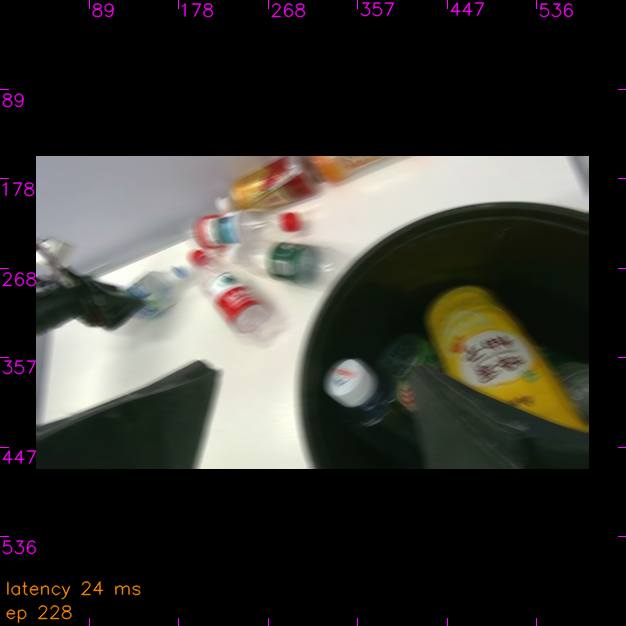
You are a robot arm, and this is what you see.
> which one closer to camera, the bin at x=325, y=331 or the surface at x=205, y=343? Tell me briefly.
The bin at x=325, y=331, by the look of it.
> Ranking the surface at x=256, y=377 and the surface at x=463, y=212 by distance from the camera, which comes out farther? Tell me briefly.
The surface at x=256, y=377 lies farther out.
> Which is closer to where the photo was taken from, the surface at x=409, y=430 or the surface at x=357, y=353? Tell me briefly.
The surface at x=409, y=430, it seems.
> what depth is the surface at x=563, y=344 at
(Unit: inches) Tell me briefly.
Its depth is about 11.4 inches.
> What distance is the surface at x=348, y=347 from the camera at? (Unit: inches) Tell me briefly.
I'd estimate 11.8 inches.
